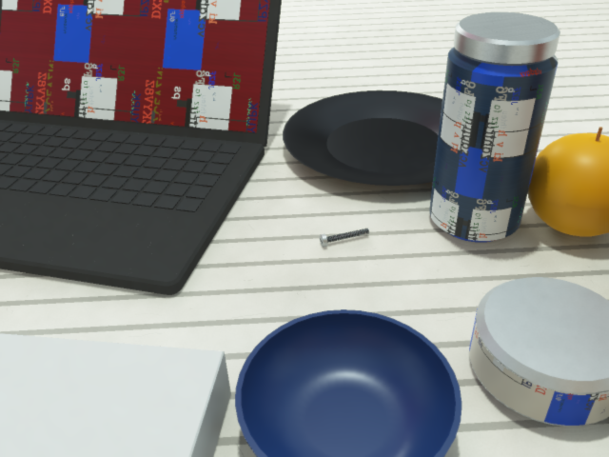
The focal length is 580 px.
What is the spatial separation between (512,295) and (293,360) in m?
0.13

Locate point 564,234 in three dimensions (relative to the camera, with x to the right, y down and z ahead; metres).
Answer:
(0.195, 0.005, 0.433)

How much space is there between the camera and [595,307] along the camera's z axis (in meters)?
0.32

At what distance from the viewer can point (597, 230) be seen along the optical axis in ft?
1.32

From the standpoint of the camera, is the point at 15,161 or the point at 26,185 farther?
the point at 15,161

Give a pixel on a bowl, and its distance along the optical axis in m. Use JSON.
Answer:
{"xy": [347, 389], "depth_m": 0.319}

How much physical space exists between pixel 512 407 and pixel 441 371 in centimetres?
4.4

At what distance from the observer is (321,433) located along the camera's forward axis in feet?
0.98

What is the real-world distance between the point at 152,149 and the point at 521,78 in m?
0.33

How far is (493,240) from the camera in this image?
0.42 metres

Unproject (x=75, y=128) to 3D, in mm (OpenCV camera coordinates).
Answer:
(-229, -101, 578)

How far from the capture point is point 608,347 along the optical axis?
0.978 ft

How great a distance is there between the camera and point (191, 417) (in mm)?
270

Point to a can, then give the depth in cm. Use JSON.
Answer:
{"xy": [544, 349], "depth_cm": 29.8}

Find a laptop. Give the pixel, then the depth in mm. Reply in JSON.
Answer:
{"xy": [128, 132], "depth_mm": 566}

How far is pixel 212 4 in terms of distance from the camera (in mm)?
544

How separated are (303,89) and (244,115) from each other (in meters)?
0.15

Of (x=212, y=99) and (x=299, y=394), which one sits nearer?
(x=299, y=394)

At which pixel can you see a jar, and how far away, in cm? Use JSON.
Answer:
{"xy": [492, 122], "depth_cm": 36.6}

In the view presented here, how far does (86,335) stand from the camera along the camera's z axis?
0.36 m

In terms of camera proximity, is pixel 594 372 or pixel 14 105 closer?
pixel 594 372
